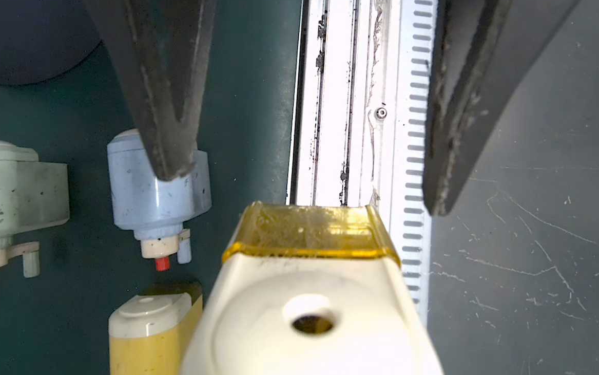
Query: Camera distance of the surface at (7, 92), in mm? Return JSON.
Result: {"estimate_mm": 312}
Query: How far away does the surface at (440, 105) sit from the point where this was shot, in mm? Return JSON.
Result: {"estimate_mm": 81}
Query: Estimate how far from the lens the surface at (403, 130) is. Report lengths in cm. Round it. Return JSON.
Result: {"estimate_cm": 32}
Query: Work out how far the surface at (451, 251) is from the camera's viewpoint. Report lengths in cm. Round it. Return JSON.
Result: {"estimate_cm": 32}
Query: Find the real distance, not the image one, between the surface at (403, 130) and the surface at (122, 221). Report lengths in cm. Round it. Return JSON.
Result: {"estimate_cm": 24}
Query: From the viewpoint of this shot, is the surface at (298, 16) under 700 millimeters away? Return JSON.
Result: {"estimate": true}
